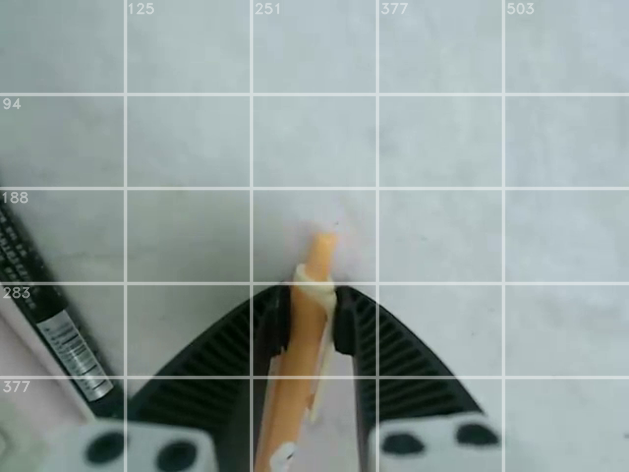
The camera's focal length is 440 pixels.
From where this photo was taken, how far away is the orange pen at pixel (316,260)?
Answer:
14.1 cm
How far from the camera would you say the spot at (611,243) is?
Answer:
14.2 cm
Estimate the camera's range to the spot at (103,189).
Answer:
13.7 cm
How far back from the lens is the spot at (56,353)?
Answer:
14.5 cm
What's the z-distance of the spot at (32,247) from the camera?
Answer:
14.3 cm
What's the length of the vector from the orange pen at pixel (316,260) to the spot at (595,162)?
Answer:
8.8 cm
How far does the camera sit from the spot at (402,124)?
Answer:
12.7 cm
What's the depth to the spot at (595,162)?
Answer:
13.1 cm
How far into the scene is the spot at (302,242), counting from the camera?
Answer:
14.4 cm
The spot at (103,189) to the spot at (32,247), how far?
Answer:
3.2 cm
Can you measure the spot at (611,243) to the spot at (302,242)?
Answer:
9.9 cm
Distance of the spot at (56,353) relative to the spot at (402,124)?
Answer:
13.1 cm
